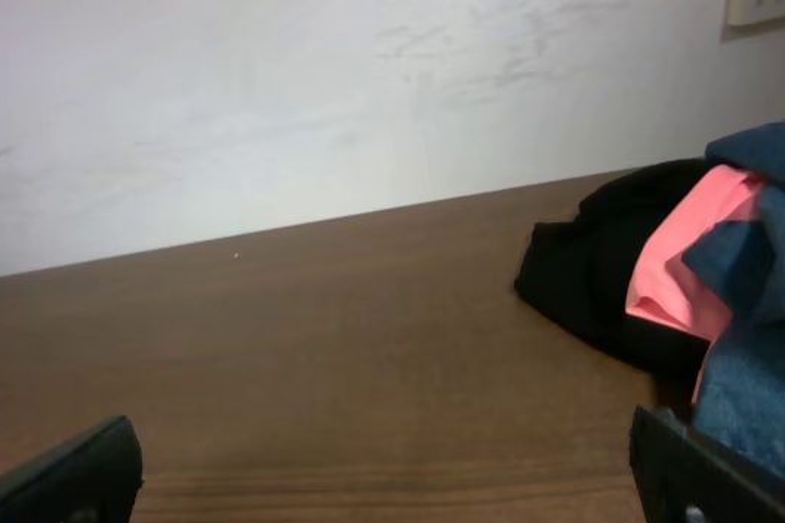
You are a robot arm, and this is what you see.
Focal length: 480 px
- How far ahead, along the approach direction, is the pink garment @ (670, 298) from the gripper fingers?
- I'd say 18.9 cm.
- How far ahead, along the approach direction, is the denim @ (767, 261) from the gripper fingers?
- I'd say 16.5 cm.
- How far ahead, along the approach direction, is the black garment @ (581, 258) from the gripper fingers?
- I'd say 27.2 cm.
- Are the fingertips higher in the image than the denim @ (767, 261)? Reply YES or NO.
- NO.
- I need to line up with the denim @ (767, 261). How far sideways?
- 21.6 cm to the right to line up with the denim @ (767, 261).
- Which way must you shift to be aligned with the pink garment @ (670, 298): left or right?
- The answer is right.
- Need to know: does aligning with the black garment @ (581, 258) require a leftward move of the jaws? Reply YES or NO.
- NO
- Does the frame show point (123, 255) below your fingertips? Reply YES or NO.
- NO.
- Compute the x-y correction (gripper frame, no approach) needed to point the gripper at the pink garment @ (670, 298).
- Aligning the claw with the pink garment @ (670, 298) in gripper coordinates takes 18.5 cm to the right and 7.0 cm down.
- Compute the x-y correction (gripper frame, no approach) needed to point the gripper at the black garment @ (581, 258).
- To center the black garment @ (581, 258) on the tool axis, the gripper moves 16.5 cm to the right and 7.9 cm down.
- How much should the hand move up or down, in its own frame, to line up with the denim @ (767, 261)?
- In the tool frame, the vertical correction needed to align with the denim @ (767, 261) is 3.4 cm down.
